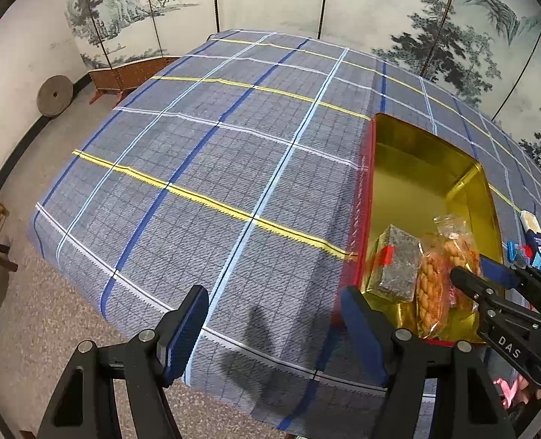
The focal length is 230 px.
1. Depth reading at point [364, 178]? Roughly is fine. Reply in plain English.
The photo places point [364, 178] at a depth of 209 millimetres.
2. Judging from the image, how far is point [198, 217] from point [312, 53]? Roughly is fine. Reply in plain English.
Going straight from point [198, 217] to point [312, 53] covers 457 millimetres.
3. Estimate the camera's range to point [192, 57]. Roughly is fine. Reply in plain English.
In this image, the depth of point [192, 57] is roughly 408 millimetres.
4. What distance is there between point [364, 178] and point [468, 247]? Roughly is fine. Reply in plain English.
As the crow flies, point [364, 178] to point [468, 247] is 128 millimetres.
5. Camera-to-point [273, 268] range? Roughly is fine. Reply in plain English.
The camera sees point [273, 268] at a depth of 196 millimetres.
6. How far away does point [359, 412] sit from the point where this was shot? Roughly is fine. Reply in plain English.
Relative to the camera, point [359, 412] sits at a depth of 132 millimetres.
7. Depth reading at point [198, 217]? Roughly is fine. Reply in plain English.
The scene depth at point [198, 217] is 217 millimetres.
